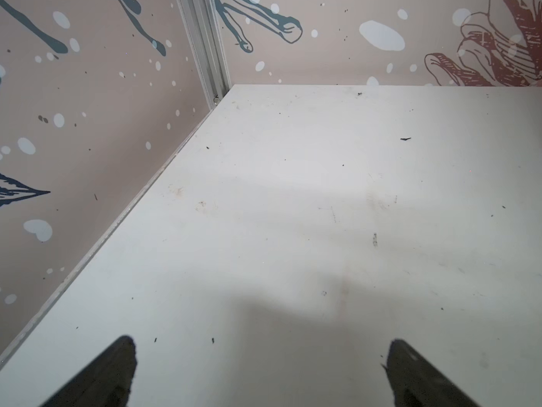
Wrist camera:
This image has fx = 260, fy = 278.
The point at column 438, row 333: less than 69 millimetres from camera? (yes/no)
No.
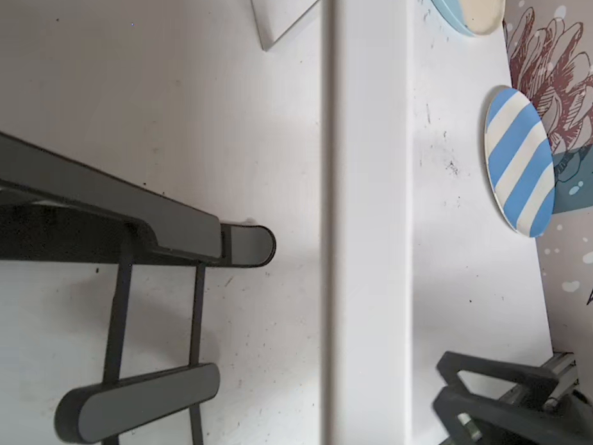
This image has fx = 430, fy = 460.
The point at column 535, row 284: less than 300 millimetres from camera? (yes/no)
No.
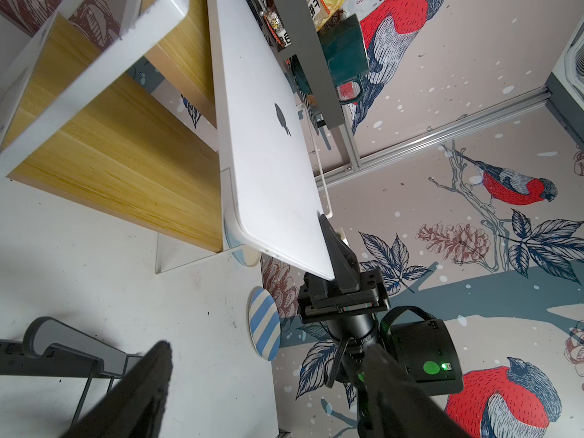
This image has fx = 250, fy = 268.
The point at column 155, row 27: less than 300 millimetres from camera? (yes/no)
Yes.
